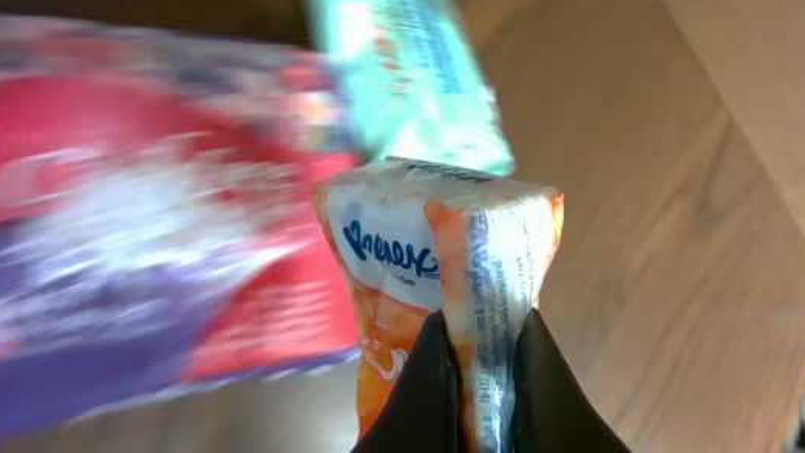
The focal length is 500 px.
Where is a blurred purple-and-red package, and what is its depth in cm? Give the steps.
Pixel: (138, 220)
Opposite edges: (171, 33), (171, 395)
Apparent span = 395 - 33 = 362 px
True span ≈ 12.2 cm
Distance = focal length × true span / apparent span = 500 × 12.2 / 362 = 16.9 cm
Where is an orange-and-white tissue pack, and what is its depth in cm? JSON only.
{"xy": [431, 268], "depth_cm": 8.8}
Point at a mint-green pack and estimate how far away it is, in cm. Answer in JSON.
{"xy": [408, 51], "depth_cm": 23.4}
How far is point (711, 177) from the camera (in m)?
0.407
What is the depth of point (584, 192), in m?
0.333
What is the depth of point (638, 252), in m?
0.361
